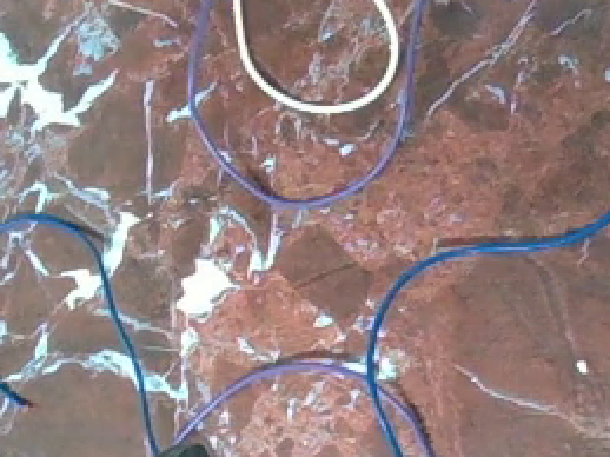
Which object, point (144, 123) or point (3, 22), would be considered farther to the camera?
point (3, 22)

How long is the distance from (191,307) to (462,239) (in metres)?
0.10

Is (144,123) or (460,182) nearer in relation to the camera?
(460,182)

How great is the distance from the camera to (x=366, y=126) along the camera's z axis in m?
0.27

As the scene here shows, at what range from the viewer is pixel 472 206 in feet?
0.80

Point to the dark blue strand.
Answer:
[406,276]

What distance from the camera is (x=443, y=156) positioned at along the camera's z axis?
9.84 inches

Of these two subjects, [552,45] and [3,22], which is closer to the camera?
[552,45]

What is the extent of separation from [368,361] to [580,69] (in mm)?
97

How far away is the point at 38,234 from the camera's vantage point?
34.0 centimetres

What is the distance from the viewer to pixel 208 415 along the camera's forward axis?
0.29 m

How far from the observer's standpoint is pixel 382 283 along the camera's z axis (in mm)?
258

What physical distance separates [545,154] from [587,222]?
0.83 inches

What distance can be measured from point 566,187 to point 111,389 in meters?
0.17

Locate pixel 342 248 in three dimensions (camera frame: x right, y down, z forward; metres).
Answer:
(0.011, 0.006, 0.267)

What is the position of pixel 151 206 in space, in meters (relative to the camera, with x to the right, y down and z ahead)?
(-0.048, -0.006, 0.310)

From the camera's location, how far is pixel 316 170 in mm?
274

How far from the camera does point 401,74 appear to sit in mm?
259
